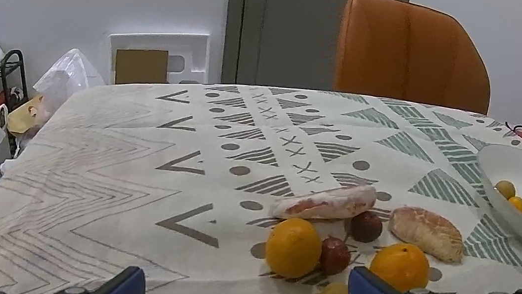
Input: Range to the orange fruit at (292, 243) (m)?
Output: 0.22 meters from the camera.
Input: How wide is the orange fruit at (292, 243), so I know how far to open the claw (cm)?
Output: Looks like 4 centimeters.
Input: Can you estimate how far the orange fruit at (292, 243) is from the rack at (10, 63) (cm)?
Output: My estimate is 179 centimeters.
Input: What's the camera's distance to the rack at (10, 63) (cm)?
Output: It's about 144 centimeters away.
